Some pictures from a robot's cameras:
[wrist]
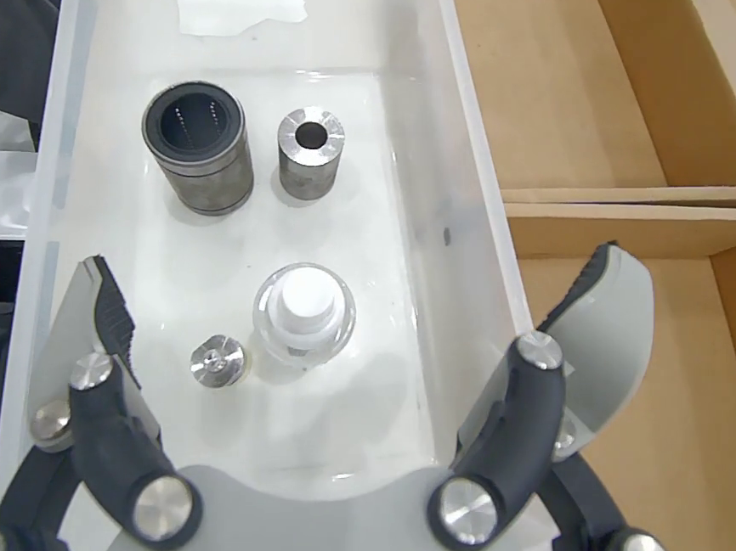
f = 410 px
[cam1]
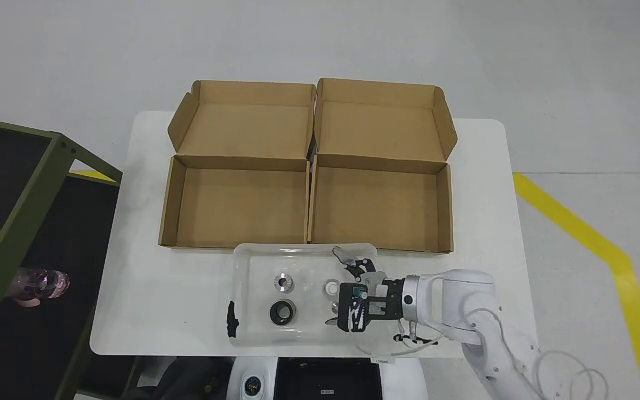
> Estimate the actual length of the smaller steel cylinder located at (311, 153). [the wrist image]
roughly 6.0 cm
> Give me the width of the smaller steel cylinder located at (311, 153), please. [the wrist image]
roughly 3.5 cm
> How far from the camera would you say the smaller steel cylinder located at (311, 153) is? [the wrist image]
roughly 23.0 cm
